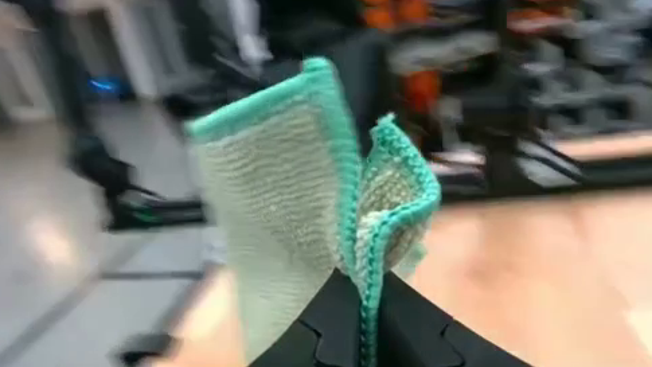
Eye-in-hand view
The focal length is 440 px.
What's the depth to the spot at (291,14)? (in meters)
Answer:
0.231 m
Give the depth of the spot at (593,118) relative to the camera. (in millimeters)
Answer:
2053 mm
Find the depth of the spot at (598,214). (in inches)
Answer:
19.2 in
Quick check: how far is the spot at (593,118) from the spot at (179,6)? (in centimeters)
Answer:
207.0 cm
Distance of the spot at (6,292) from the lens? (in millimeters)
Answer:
2324 mm
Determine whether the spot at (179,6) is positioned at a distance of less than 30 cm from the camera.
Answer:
no
